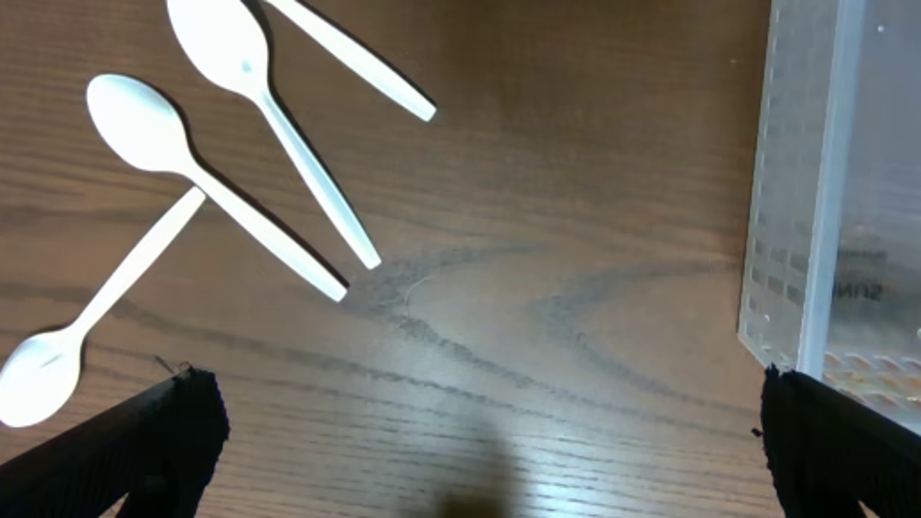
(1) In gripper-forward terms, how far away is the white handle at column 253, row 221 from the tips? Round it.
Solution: about 18 cm
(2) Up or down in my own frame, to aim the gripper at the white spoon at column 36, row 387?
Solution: down
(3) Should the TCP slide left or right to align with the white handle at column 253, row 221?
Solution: left
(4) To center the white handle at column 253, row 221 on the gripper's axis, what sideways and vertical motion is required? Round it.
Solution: left 12 cm, then down 7 cm
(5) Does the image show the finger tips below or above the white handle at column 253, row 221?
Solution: below
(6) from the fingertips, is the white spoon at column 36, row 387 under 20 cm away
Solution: no
